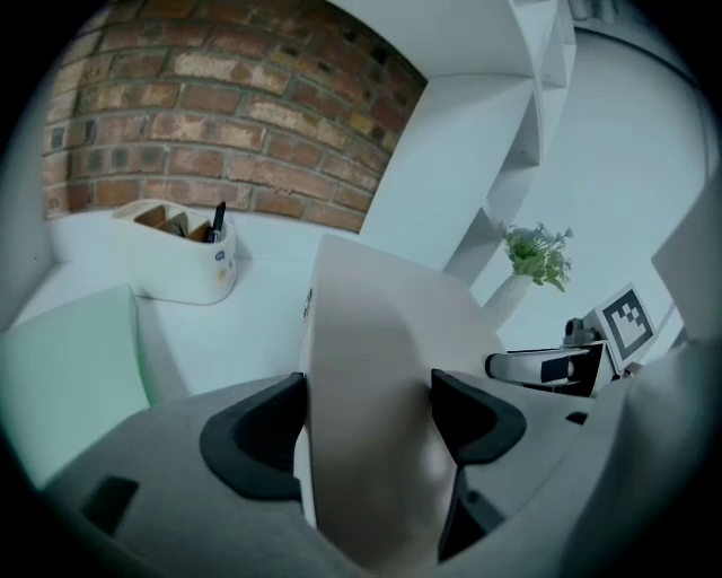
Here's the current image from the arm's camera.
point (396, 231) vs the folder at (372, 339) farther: Point (396, 231)
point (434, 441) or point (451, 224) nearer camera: Point (434, 441)
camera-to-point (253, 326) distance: 19 cm
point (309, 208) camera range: 37 cm
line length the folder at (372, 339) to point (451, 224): 23 cm
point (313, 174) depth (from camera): 33 cm
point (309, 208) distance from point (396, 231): 22 cm
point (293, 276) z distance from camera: 30 cm
